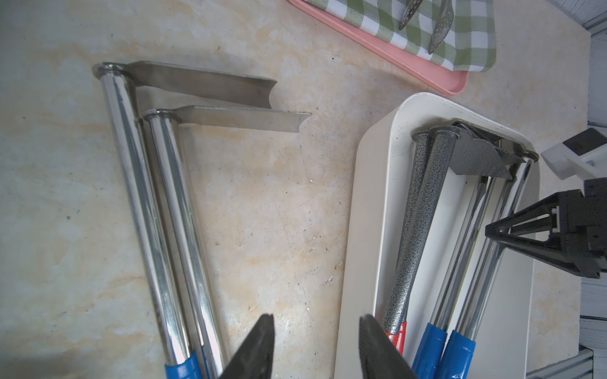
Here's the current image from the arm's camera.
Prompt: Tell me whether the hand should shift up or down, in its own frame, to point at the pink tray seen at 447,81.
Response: It's up.

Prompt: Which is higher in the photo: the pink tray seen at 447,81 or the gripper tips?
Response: The pink tray seen at 447,81 is higher in the photo.

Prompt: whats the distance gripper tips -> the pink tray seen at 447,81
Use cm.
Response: The gap is 38.2 centimetres.

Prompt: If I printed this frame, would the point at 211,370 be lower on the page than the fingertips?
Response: Yes.

